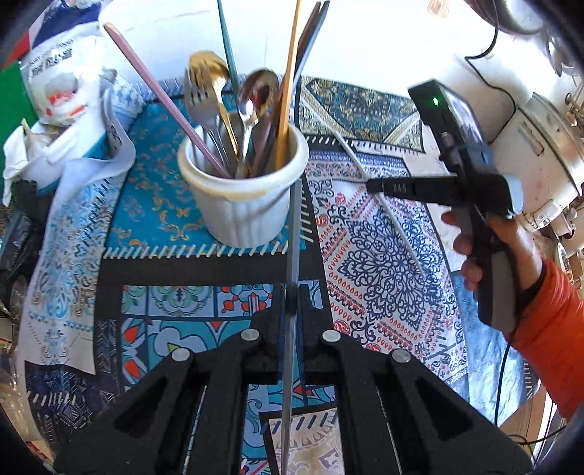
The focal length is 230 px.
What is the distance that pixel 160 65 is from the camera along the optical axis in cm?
21.3

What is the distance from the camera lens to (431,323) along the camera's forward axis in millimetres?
195

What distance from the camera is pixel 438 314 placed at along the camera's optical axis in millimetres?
201

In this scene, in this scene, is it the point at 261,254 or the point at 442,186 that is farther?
the point at 261,254

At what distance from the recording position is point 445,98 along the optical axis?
0.375 feet

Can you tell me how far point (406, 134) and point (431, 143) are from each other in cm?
6.5

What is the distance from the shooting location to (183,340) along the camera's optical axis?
0.16m

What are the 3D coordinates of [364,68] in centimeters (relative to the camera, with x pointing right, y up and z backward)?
(11.2, 26.2, -26.5)

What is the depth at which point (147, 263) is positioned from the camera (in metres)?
0.18

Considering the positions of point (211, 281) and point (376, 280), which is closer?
point (211, 281)

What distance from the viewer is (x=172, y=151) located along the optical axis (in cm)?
25.2

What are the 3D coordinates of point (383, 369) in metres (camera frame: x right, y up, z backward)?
(0.032, -0.046, -0.063)

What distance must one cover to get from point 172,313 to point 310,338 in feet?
0.47

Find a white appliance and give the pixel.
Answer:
[540, 154]

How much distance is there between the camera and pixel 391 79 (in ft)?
0.92

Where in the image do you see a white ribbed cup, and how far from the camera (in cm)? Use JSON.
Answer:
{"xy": [245, 197], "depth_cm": 12.7}

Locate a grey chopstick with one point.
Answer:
(294, 234)

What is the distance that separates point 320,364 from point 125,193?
27.4 centimetres

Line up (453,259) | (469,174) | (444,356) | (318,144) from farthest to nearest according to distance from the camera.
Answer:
(318,144) → (453,259) → (444,356) → (469,174)

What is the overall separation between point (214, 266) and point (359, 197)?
0.18 m
